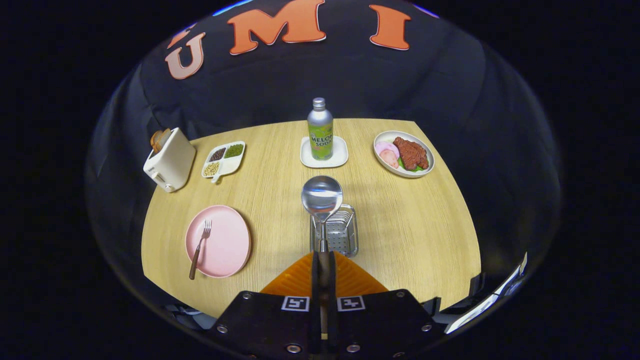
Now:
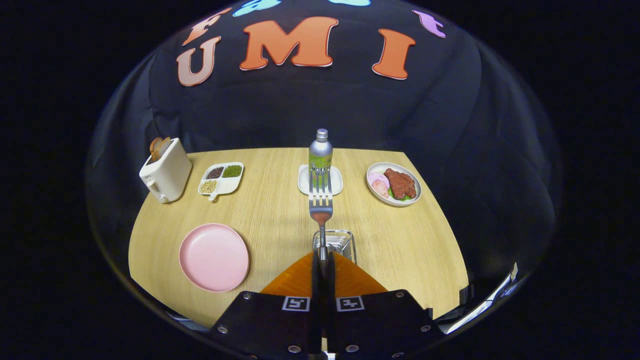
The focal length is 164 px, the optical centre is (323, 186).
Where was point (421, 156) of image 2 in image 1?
[432, 126]
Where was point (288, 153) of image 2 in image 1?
[290, 127]
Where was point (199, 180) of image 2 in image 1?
[202, 164]
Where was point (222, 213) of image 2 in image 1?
[225, 194]
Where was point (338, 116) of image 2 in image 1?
[340, 88]
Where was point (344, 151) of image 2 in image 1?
[349, 121]
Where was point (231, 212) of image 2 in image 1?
[233, 192]
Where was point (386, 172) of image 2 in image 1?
[395, 141]
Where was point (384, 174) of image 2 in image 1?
[393, 143]
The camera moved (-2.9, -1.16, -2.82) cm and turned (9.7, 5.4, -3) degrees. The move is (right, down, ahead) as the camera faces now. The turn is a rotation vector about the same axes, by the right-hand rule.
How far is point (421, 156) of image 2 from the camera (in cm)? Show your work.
Same point in image 1: (432, 126)
Lens distortion: too large to triangulate
Depth by eye: about 74.7 cm
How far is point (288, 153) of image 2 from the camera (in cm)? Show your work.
Same point in image 1: (290, 127)
Lens distortion: too large to triangulate
Depth by eye: about 63.1 cm
